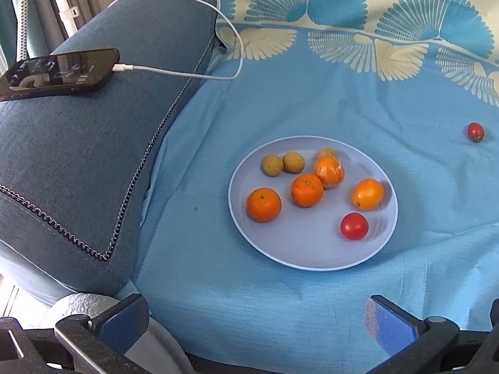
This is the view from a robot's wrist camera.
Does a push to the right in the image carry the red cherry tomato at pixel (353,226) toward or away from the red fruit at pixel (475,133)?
Toward.
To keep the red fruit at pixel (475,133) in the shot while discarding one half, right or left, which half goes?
Left.
